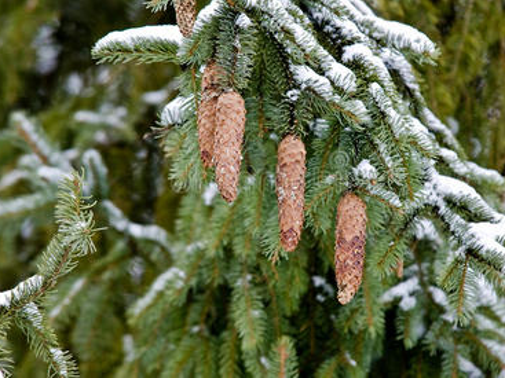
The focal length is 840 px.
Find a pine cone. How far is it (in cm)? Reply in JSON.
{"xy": [291, 190], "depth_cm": 93.9}
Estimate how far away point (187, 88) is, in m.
1.00
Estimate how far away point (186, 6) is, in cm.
97.6
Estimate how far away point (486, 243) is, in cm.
99.4
